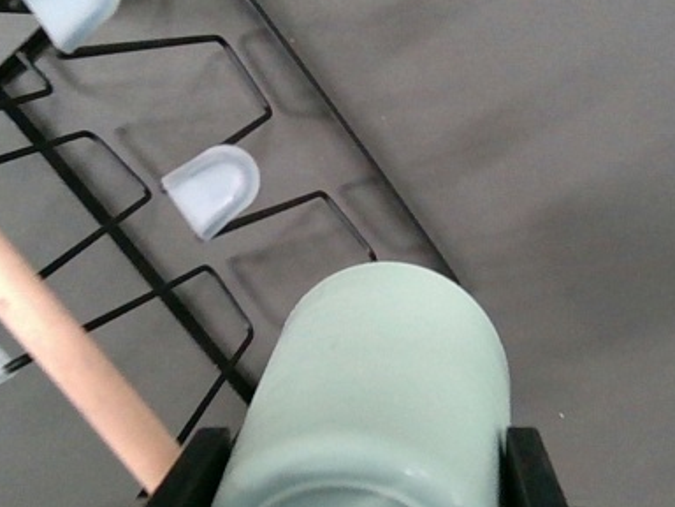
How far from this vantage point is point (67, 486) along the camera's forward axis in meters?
0.417

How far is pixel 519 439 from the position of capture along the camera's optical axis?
14.4 cm

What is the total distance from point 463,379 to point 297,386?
3.8 cm

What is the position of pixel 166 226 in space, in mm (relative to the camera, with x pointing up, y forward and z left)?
(14, 361, 88)

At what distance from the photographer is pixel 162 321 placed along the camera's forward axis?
14.80 inches

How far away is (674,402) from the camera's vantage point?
1.167 ft

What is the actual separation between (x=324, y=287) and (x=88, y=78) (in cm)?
21.3

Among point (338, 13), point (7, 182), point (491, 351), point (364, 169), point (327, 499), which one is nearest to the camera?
point (327, 499)

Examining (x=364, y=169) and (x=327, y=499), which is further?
(x=364, y=169)

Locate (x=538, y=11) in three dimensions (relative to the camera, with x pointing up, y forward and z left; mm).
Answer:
(113, 306, -94)

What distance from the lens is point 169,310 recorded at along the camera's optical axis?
373mm

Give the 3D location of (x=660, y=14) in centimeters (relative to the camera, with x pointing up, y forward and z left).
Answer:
(11.1, 30.0, -15.0)

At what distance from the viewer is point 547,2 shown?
305 millimetres

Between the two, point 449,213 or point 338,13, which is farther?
point 449,213

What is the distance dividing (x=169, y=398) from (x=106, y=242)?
9.4 centimetres

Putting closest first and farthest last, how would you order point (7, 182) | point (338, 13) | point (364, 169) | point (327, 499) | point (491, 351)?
point (327, 499), point (491, 351), point (338, 13), point (364, 169), point (7, 182)

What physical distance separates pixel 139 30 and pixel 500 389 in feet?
0.838

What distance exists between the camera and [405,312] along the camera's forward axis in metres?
0.173

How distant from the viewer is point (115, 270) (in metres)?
0.371

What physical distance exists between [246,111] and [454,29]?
0.108 metres

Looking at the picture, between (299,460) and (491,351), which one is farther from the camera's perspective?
(491,351)

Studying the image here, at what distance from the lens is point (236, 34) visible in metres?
0.328

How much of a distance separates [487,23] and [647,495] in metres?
0.274
